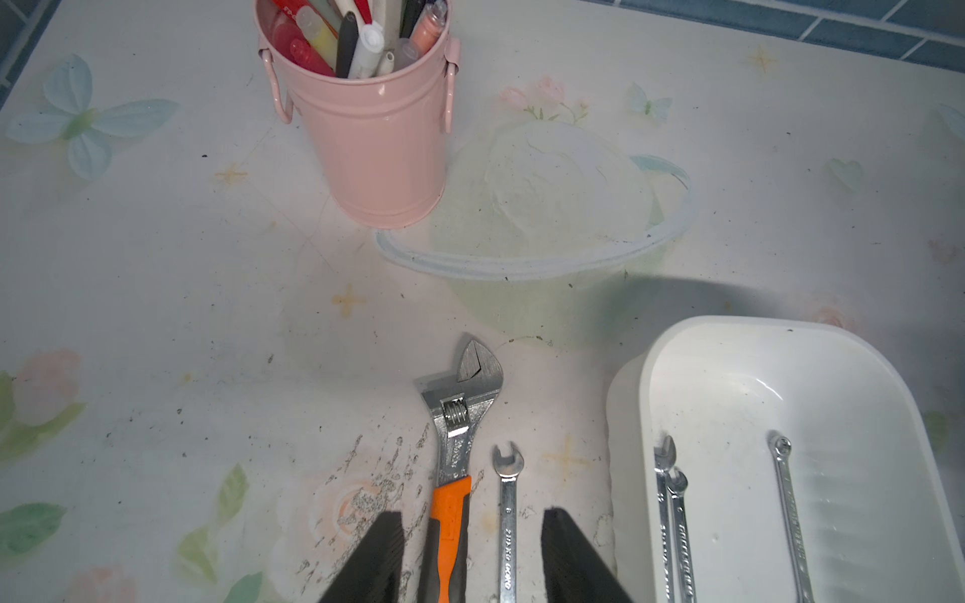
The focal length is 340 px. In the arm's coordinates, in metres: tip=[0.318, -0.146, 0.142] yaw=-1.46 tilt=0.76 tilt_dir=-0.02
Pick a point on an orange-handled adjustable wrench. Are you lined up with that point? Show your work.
Orange-handled adjustable wrench: pixel (454, 459)
Going straight down, the gripper lands at: (448, 467)
Gap right in the picture ≈ 0.005 m
Gap up in the picture ≈ 0.005 m
Picture right, in the arm's axes = (cos(yaw), sin(yaw)) = (cos(-1.46), sin(-1.46)) = (0.111, -0.994)
Picture up, in the arm's axes = (-sin(yaw), cos(yaw)) = (0.994, 0.111)
Move = gap right × picture right + gap up × picture up = 0.005 × (0.111, -0.994) + 0.005 × (0.994, 0.111) = (0.006, -0.004) m
Goal = tip + move = (0.318, -0.146) + (0.006, -0.004) = (0.324, -0.150) m
Distance to move = √(0.006² + (-0.004)²) = 0.007 m
Lined up (within 0.02 m)? 0.007 < 0.02, so yes
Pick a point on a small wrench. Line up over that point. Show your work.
Small wrench: pixel (507, 501)
Going straight down, the gripper lands at: (448, 467)
Gap right in the picture ≈ 0.039 m
Gap up in the picture ≈ -0.020 m
Picture right, in the arm's axes = (cos(yaw), sin(yaw)) = (cos(-1.46), sin(-1.46)) = (0.111, -0.994)
Picture up, in the arm's axes = (-sin(yaw), cos(yaw)) = (0.994, 0.111)
Move = gap right × picture right + gap up × picture up = 0.039 × (0.111, -0.994) + (-0.020) × (0.994, 0.111) = (-0.016, -0.041) m
Goal = tip + move = (0.318, -0.146) + (-0.016, -0.041) = (0.302, -0.187) m
Distance to move = √((-0.016)² + (-0.041)²) = 0.044 m
Lined up before the move (within 0.02 m)? 0.044 ≥ 0.02, so no
